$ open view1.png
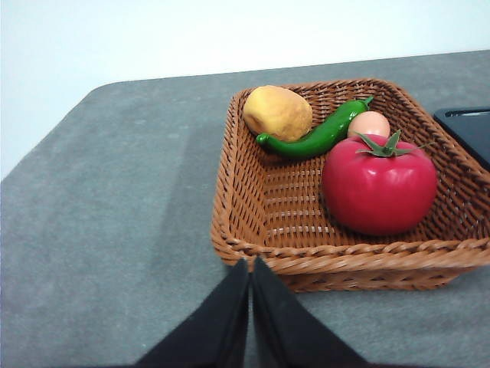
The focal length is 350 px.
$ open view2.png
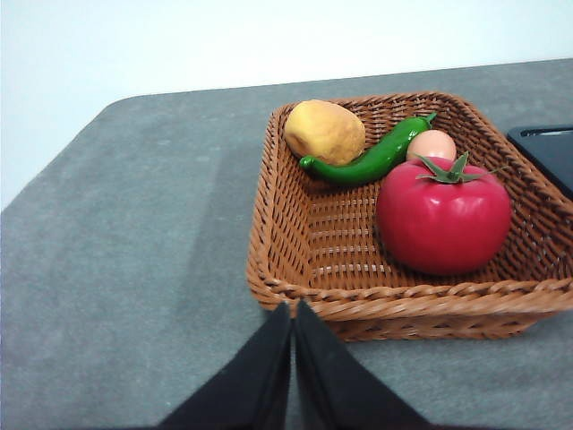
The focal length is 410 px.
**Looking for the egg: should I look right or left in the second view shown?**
Right.

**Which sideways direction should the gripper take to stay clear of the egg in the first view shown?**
Left.

